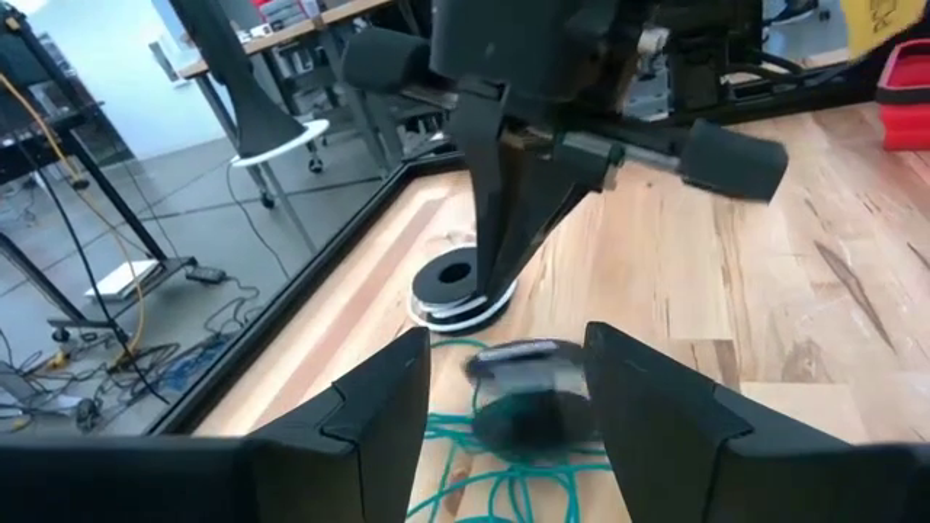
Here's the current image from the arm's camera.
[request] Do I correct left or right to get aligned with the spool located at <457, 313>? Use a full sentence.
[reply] To bring the tool in line with the spool located at <457, 313>, nudge it left.
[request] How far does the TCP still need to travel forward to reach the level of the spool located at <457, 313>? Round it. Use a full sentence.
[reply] Along the tool axis, the spool located at <457, 313> sits beyond the tool tip by 8 in.
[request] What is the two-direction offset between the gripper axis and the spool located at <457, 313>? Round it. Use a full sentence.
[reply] In gripper coordinates, pointing the fingers straight at the spool located at <457, 313> calls for a shift of 1 in to the left and 4 in down.
